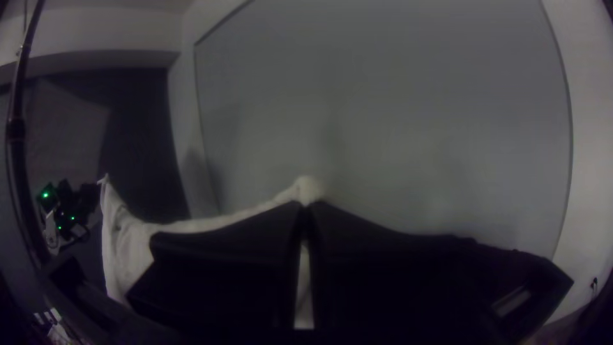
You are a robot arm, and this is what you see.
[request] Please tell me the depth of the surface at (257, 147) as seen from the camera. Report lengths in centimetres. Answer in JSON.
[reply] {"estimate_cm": 107.3}
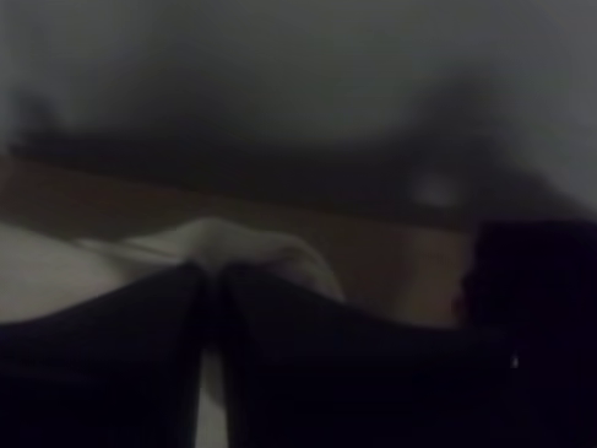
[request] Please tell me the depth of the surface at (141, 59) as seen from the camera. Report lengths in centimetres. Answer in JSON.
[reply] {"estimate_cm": 56.2}
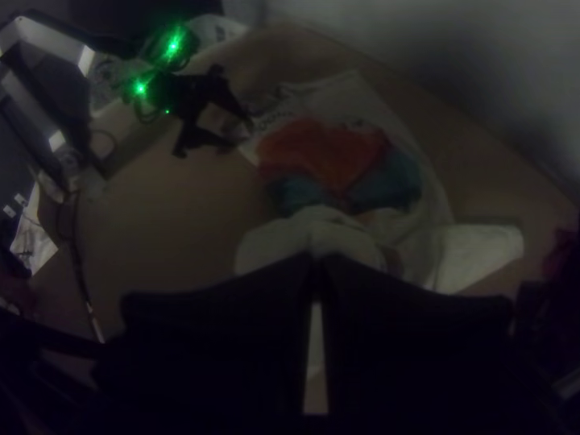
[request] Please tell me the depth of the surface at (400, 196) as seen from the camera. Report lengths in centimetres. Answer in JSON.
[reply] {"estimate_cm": 37.9}
